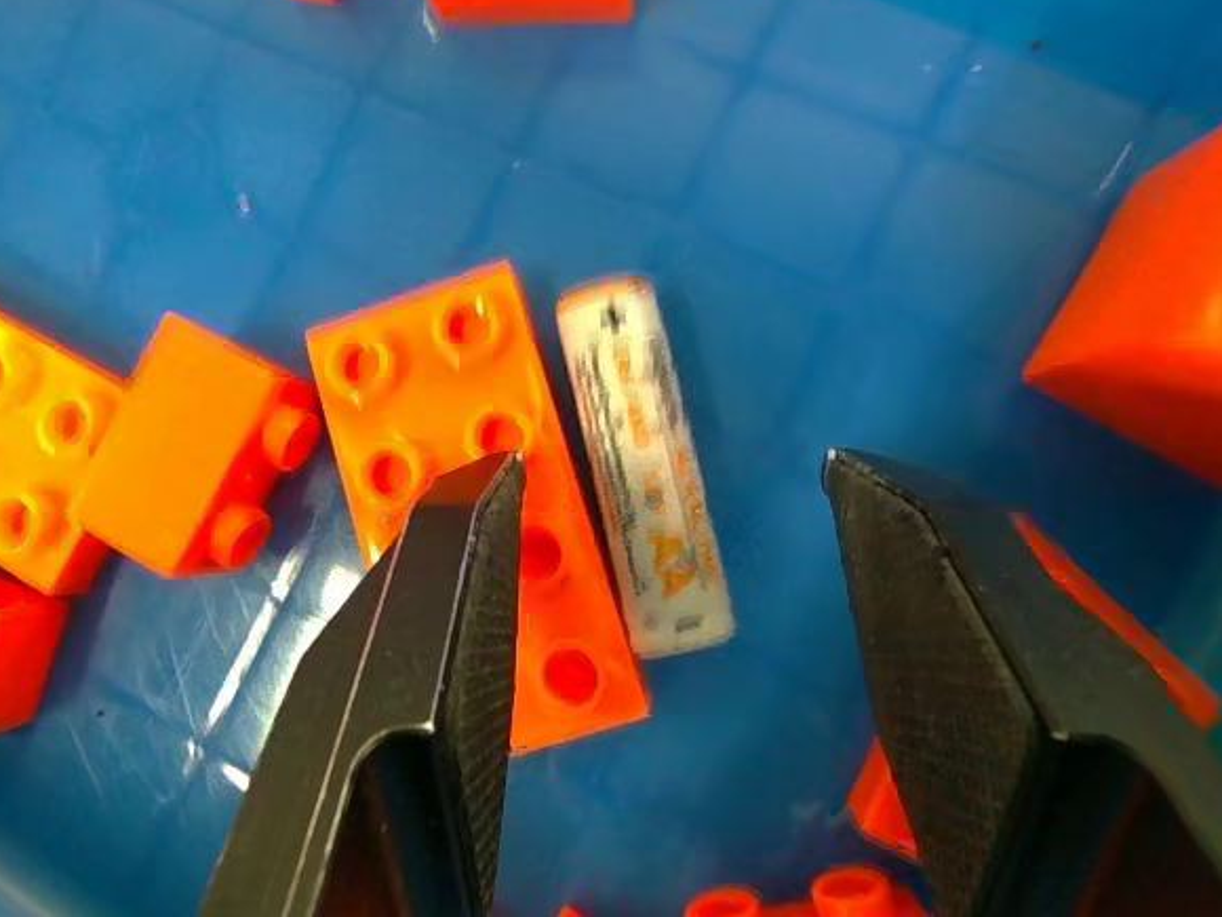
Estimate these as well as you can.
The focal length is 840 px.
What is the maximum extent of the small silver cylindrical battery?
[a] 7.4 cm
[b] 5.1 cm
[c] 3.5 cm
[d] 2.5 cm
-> b
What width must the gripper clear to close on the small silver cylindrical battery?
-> 1.4 cm.
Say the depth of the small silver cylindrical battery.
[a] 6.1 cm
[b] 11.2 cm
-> b
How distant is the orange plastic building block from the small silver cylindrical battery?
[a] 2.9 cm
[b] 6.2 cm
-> a
